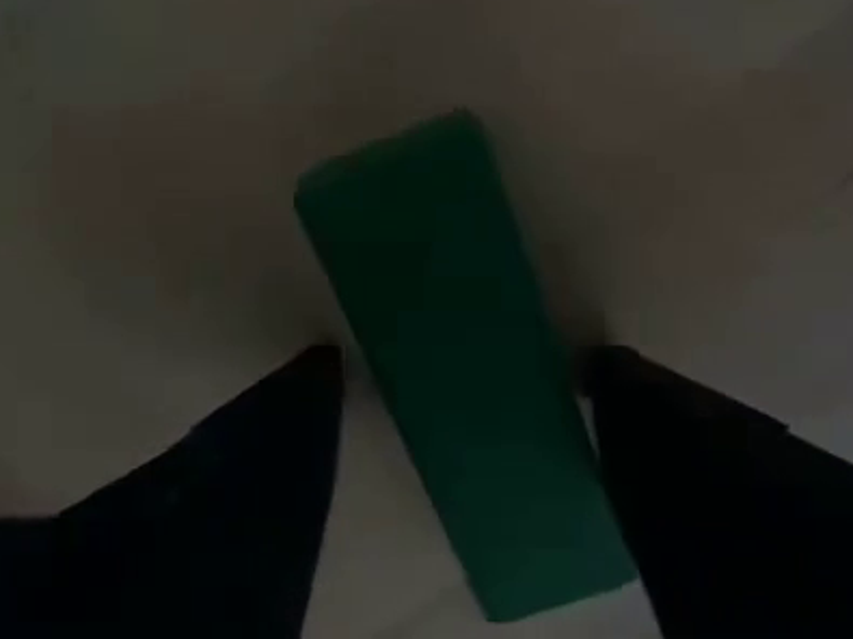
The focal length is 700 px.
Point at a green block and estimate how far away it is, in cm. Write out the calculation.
Pixel: (404, 210)
Opposite edges: (386, 407), (559, 340)
Apparent span = √((559 - 386)² + (407 - 340)²) = 186 px
Physical span ≈ 2.4 cm
Distance from the camera = focal length × physical span / apparent span = 700 × 2.4 / 186 = 9.0 cm
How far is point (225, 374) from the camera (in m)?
0.099
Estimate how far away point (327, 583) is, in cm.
11.3
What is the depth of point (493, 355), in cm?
9.0
